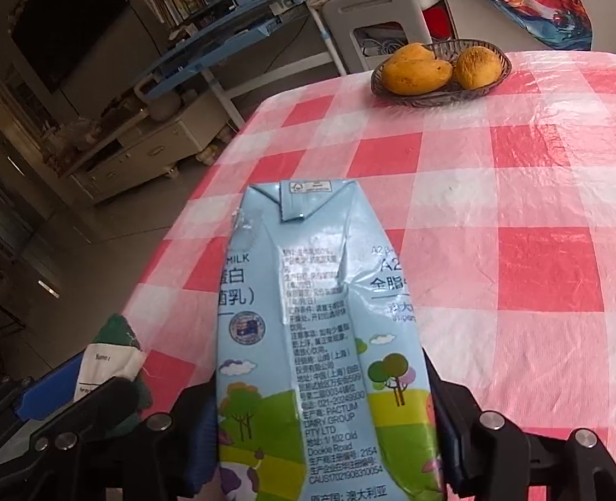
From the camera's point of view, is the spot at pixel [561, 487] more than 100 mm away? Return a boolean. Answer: False
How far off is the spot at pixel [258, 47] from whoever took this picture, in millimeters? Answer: Approximately 1359 mm
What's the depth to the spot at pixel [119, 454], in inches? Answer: Approximately 2.5 in
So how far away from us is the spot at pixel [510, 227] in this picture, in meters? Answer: Approximately 0.164 m
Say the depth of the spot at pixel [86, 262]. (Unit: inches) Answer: Approximately 67.8 in
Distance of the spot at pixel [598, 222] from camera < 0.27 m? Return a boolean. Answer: True
